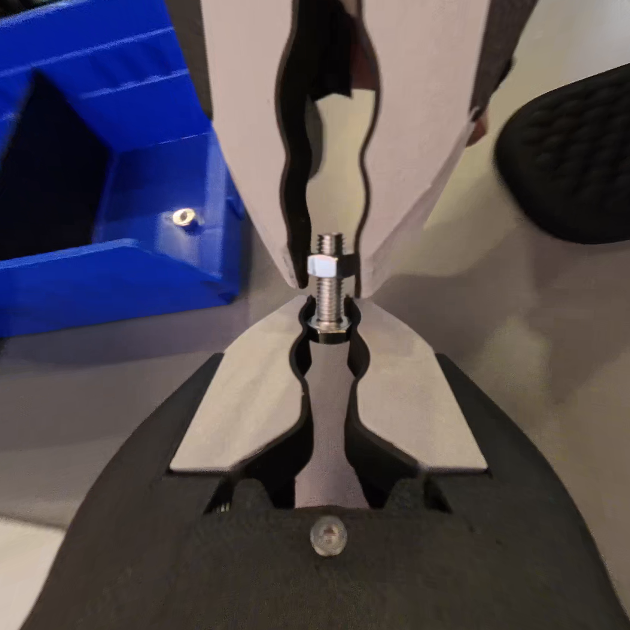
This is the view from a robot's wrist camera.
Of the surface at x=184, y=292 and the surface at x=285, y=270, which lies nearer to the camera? surface at x=285, y=270
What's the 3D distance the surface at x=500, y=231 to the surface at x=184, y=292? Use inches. 8.7
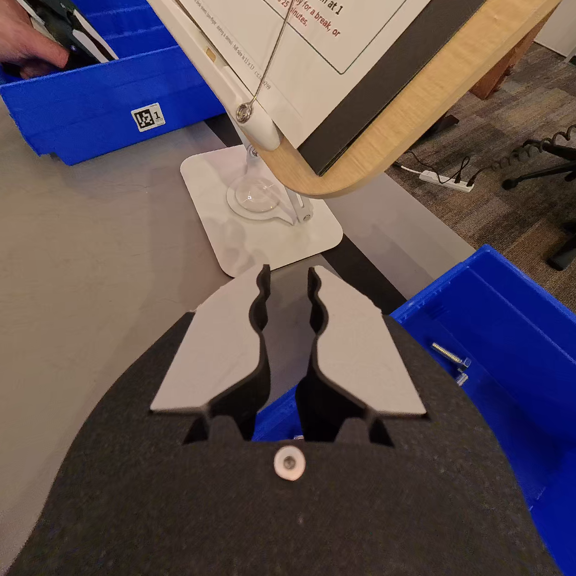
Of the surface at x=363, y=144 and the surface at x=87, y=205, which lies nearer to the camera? surface at x=363, y=144
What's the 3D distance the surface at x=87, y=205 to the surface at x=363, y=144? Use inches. 14.2
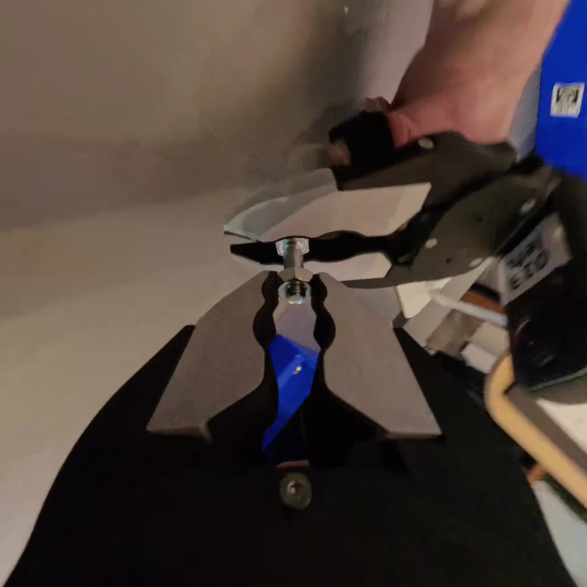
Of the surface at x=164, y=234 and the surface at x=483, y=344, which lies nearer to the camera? surface at x=164, y=234
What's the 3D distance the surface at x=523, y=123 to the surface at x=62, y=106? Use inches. 19.7
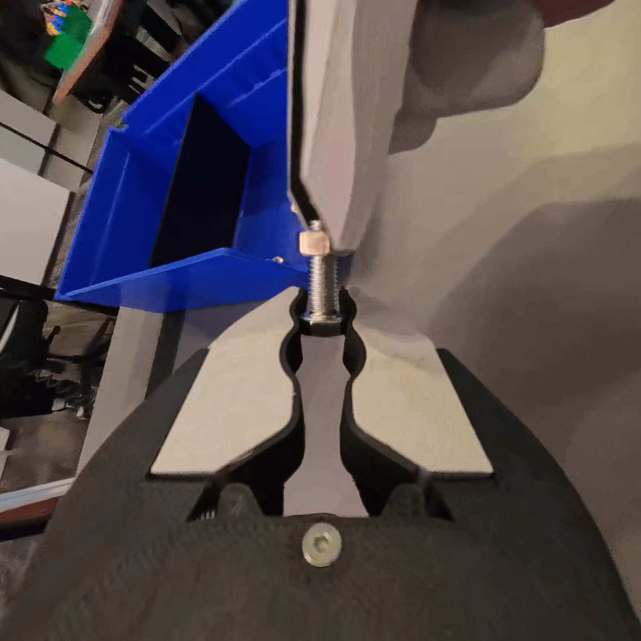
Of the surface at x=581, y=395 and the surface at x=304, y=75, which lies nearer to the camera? surface at x=304, y=75
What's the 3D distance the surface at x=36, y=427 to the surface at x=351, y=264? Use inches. 140.4
